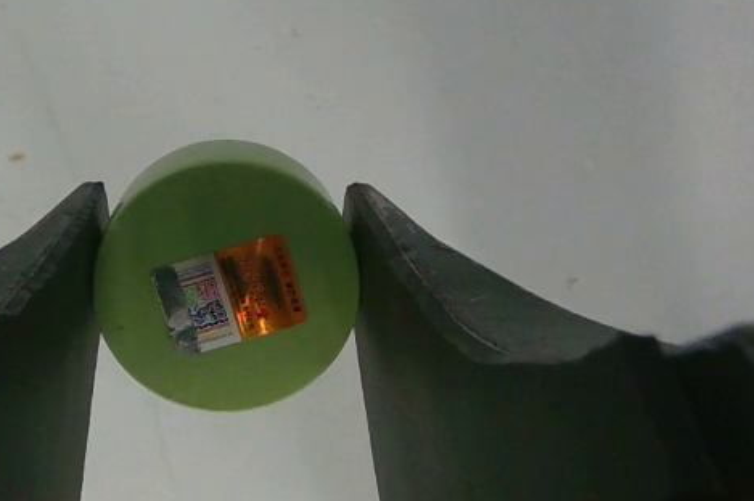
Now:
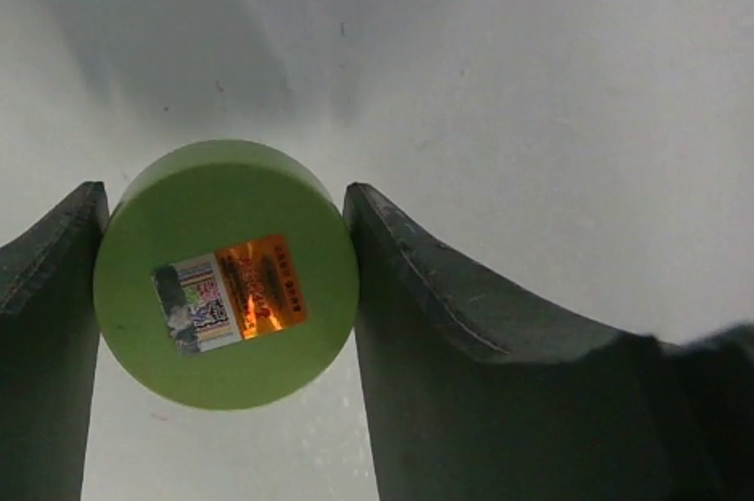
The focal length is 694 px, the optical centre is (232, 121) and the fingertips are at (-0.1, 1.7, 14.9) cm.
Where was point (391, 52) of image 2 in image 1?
[433, 14]
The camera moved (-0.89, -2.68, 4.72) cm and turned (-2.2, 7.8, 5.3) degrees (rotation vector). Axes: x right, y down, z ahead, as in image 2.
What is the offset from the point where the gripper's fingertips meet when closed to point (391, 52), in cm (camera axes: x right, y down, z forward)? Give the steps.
In image 1: (433, 14)
Lens distortion: small
With the camera's turn undone = (433, 14) rotated by (2.2, -7.8, -5.3) degrees = (323, -23)
Parallax in y = -23 - 52 = -75 px
Pixels from centre = -23 - 121 = -144 px
Depth = (focal length * move down - pixels from centre * move ahead) / parallax = (694 * (-2.68) - (-144) * 4.72) / (-75) = (-1859.92 - (-679.68)) / (-75) = -1180.24 / (-75) = 15.7 cm
Right of the camera = (x - centre x) * depth / focal length = (391 - 232) * 15.7 / 694 = 3.6 cm
Down from the camera = (y - centre y) * depth / focal length = (52 - 121) * 15.7 / 694 = -1.6 cm
Offset = (right, down, depth) - fingertips = (3.6, -1.6, 15.7) - (-0.1, 1.7, 14.9) = (3.7, -3.3, 0.8) cm
Between the fingers? no
